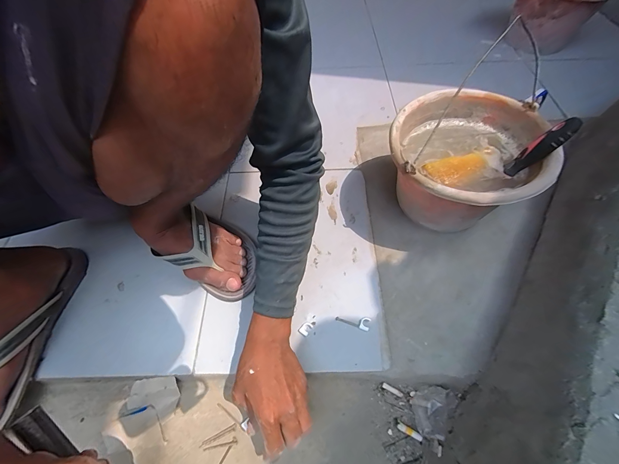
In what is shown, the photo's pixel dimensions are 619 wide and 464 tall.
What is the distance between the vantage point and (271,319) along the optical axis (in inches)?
13.95

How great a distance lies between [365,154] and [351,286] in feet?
1.042

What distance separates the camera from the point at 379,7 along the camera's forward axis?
156.3cm

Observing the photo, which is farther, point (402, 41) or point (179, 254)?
point (402, 41)

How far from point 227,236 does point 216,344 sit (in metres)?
0.177

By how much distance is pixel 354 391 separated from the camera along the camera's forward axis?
0.421 m

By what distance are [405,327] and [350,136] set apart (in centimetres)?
45.2

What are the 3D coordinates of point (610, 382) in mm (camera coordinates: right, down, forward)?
(252, 126, 235)

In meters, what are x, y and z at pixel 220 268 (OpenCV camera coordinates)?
(-0.145, 0.060, 0.461)

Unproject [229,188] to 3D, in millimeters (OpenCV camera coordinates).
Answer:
(-167, -92, 587)

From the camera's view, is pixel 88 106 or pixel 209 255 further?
pixel 209 255

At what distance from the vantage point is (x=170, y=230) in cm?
45.4

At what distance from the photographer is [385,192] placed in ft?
1.886

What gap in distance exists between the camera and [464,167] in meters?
0.446

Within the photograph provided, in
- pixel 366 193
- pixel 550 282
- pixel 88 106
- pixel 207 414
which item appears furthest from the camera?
pixel 366 193

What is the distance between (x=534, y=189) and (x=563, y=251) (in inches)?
4.37

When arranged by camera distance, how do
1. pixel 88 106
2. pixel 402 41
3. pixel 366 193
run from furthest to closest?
pixel 402 41, pixel 366 193, pixel 88 106

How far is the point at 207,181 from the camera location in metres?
0.261

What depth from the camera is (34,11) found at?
128 mm

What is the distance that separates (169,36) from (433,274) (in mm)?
469

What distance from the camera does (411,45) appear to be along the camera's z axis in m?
1.479

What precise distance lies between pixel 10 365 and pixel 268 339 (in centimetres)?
36.6
